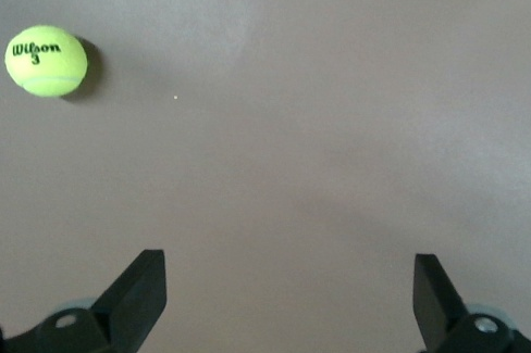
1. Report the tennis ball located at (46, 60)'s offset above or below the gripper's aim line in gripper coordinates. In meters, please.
Go 0.096 meters up.
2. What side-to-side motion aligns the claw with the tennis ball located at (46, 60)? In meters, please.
About 0.241 meters to the left, I think.
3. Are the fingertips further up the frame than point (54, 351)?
Yes.
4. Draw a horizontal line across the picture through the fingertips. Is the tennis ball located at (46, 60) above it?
Yes.
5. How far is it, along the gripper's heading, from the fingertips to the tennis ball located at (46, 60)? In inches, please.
9.2 inches from the fingertips.
